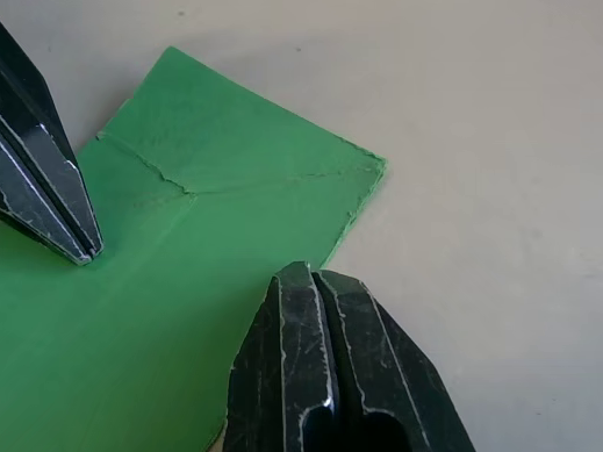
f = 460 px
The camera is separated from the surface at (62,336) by 9.5 cm.
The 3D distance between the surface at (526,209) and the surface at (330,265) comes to 5.5 cm.
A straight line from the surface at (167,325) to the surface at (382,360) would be 5.3 cm long.
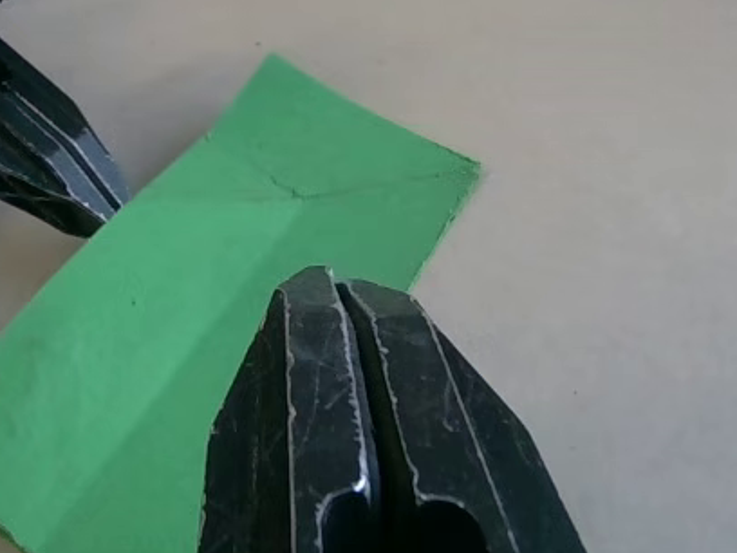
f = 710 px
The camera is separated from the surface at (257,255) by 17.5 cm.
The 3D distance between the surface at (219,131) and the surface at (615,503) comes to 13.9 cm.
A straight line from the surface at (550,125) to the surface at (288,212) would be 7.8 cm long.
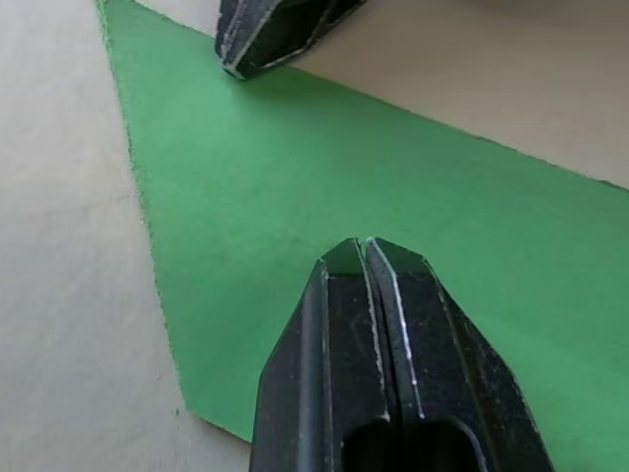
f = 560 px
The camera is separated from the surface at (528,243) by 10.5 cm.
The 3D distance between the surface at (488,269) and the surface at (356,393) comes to 4.8 cm.
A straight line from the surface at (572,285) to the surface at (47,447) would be 9.3 cm long.
